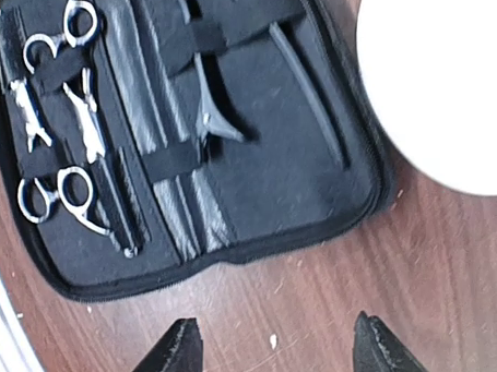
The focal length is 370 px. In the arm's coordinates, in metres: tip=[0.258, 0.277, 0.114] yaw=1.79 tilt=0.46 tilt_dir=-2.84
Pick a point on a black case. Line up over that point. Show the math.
Black case: at (307, 172)
Where the gripper would land: (283, 253)
Error right in the picture ≈ 0.013 m
Error up in the picture ≈ 0.041 m
Picture right, in the arm's axes = (cos(yaw), sin(yaw)) = (cos(1.79), sin(1.79)) = (-0.217, 0.976)
Picture up, in the arm's axes = (-sin(yaw), cos(yaw)) = (-0.976, -0.217)
Move = error right × picture right + error up × picture up = 0.013 × (-0.217, 0.976) + 0.041 × (-0.976, -0.217) = (-0.043, 0.004) m
Target = tip + move = (0.258, 0.277) + (-0.043, 0.004) = (0.215, 0.281) m
Distance to move = √((-0.043)² + 0.004²) = 0.043 m
Lined up before moving (within 0.02 m)? 0.043 ≥ 0.02, so no
